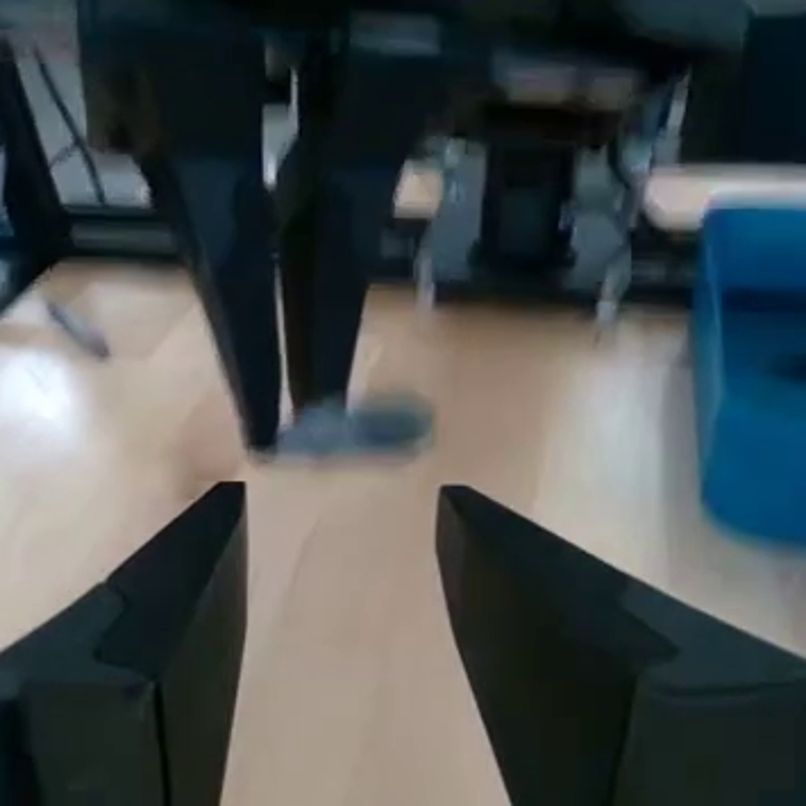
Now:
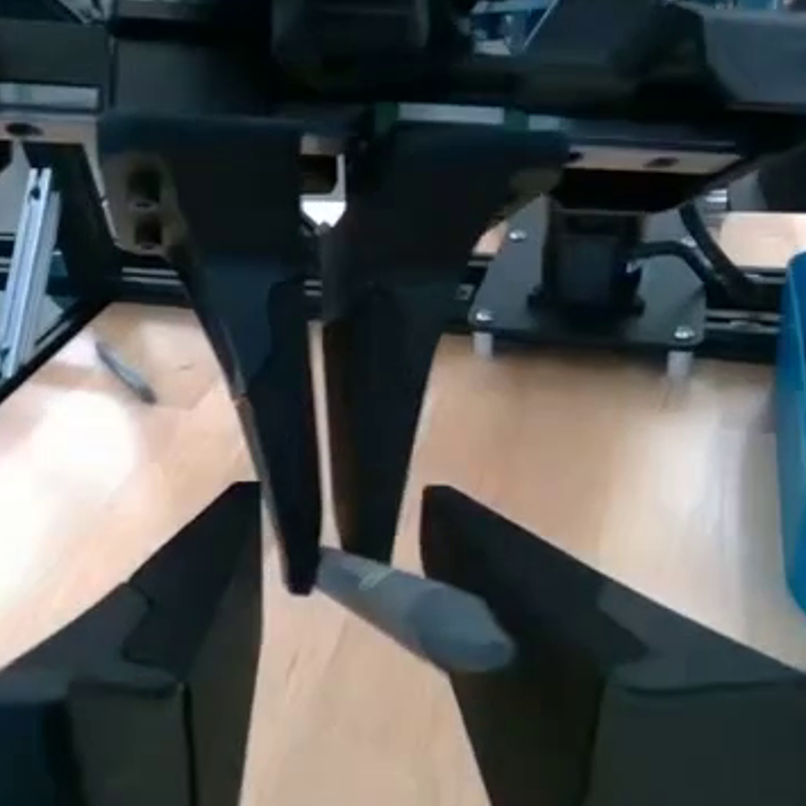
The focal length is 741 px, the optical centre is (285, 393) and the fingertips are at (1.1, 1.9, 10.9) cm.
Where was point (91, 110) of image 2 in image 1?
[82, 18]
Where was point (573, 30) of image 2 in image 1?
out of view
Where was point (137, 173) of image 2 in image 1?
[116, 73]
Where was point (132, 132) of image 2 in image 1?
[114, 34]
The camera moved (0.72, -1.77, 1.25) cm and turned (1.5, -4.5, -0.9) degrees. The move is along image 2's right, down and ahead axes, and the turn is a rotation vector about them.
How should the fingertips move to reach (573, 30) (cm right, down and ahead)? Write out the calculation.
Same point in image 1: out of view, so can't triangulate
Depth ≈ 12.9 cm
Right of the camera = (x − centre x) × depth / focal length = (573 − 285) × 12.9 / 741 = 5.0 cm
Down from the camera = (y − centre y) × depth / focal length = (30 − 393) × 12.9 / 741 = -6.3 cm
Offset = (right, down, depth) − fingertips = (5.0, -6.3, 12.9) − (1.1, 1.9, 10.9) = (3.9, -8.2, 2.0) cm
Would the fingertips close on that exact spot? no
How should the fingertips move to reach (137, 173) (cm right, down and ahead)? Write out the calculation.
Same point in image 1: (116, 73)
Lens distortion: small
With the camera's turn undone = (116, 73) rotated by (-1.5, 4.5, 0.9) degrees = (182, 98)
Parallax in y = 98 − 173 = -75 px
Pixels from centre = 98 − 393 = -295 px
Depth = (focal length × move down − pixels from centre × move ahead) / parallax = (741 × (-1.77) − (-295) × 1.25) / (-75) = (-1311.57 − (-368.75)) / (-75) = -942.82 / (-75) = 12.6 cm
Right of the camera = (x − centre x) × depth / focal length = (137 − 285) × 12.6 / 741 = -2.5 cm
Down from the camera = (y − centre y) × depth / focal length = (173 − 393) × 12.6 / 741 = -3.7 cm
Offset = (right, down, depth) − fingertips = (-2.5, -3.7, 12.6) − (1.1, 1.9, 10.9) = (-3.6, -5.6, 1.7) cm
Would the fingertips close on that exact spot? no
